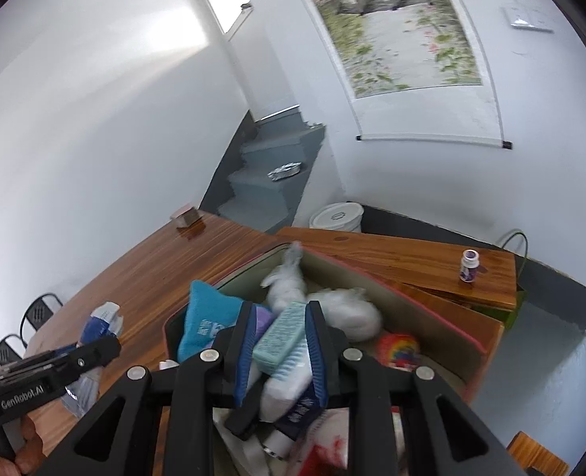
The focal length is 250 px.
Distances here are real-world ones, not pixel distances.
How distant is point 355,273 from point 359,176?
4.218 feet

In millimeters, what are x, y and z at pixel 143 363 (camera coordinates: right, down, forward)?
(-208, 176, 265)

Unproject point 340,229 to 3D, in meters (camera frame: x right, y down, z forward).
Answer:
(0.246, -0.043, 1.263)

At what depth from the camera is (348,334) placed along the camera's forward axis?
0.180 meters

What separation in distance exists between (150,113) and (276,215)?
135.1 cm

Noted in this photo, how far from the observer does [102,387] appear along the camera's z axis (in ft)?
0.772

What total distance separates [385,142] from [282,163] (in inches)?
29.30

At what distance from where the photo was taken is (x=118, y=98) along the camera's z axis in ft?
4.425

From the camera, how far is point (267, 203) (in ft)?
5.312

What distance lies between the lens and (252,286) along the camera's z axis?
0.288m

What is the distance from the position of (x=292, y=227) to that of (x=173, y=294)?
33.34 inches

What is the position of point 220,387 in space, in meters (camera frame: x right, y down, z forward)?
(-0.022, 0.047, 0.065)

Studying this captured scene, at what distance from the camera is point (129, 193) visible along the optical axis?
1.616 metres

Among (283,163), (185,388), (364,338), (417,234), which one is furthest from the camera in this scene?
(283,163)

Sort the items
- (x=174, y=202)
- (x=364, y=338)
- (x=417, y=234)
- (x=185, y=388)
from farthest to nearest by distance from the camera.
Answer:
(x=174, y=202), (x=417, y=234), (x=364, y=338), (x=185, y=388)

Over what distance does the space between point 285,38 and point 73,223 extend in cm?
203.1

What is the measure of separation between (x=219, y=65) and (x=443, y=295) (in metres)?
2.328

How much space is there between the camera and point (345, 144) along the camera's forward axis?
1320 mm

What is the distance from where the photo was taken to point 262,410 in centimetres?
14.0

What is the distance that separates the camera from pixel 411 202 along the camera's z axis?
3.789 feet

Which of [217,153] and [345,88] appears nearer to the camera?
[345,88]

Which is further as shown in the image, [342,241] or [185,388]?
[342,241]

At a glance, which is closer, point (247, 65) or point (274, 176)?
point (274, 176)
